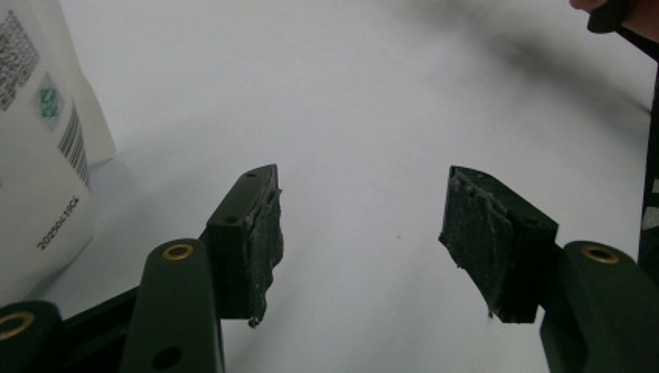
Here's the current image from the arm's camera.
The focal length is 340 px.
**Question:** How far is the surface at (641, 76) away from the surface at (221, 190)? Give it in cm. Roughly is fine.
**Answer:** Roughly 46cm.

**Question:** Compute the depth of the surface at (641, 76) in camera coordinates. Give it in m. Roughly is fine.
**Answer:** Close to 0.37m.

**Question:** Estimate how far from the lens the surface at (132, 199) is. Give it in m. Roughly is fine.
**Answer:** That's 0.15m.

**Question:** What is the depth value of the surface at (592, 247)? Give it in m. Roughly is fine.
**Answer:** 0.07m from the camera.

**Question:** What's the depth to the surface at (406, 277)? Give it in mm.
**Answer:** It's roughly 169mm from the lens.

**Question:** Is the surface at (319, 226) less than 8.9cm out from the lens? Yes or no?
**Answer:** no

